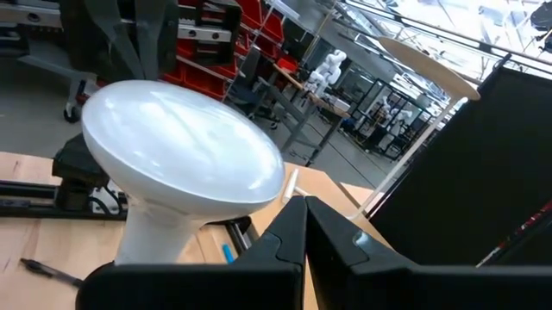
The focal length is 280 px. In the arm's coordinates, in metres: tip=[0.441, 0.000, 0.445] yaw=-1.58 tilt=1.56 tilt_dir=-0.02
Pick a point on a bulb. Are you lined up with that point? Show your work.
Bulb: at (180, 147)
Spot straight below the gripper: below the image
Offset right in the image ≈ -0.052 m
Offset up in the image ≈ 0.003 m
Image right, in the arm's axes = (cos(yaw), sin(yaw)) = (cos(-1.58), sin(-1.58)) = (-0.009, -1.000)
Image up, in the arm's axes = (-sin(yaw), cos(yaw)) = (1.000, -0.009)
Move = offset right × image right + offset up × image up = -0.052 × (-0.009, -1.000) + 0.003 × (1.000, -0.009) = (0.003, 0.052) m
Goal = tip + move = (0.441, 0.000) + (0.003, 0.052) = (0.444, 0.052) m
Length of the move = √(0.003² + 0.052²) = 0.052 m
Lined up (within 0.02 m)? 0.052 ≥ 0.02, so no
